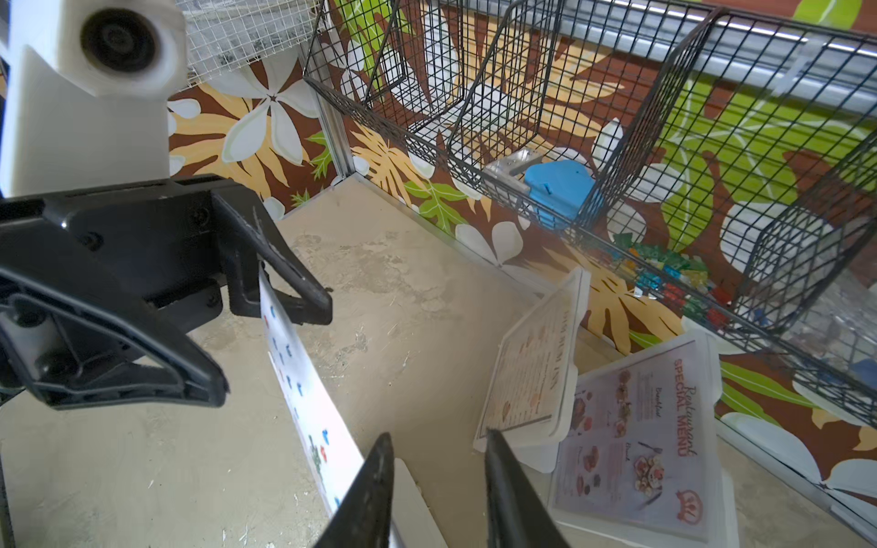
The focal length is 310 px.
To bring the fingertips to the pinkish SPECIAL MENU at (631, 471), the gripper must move 180 mm to the right, 193 mm down and 117 mm forward.
